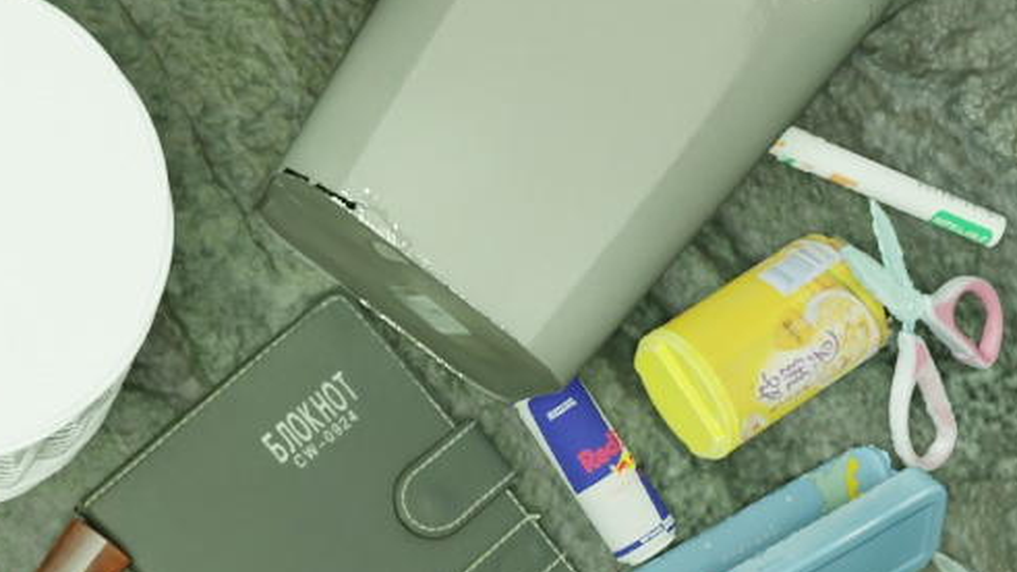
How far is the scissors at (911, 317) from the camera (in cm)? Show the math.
Edge pixels: (870, 197), (942, 464)
Physical size across the line of sight ≈ 12.8 cm
Apparent size = sqrt((942 - 870)^2 + (464 - 197)^2) = 277 px
Focal length ≈ 1900 px
Depth = focal length * physical size / apparent size = 1900 * 12.8 / 277 = 87.8 cm
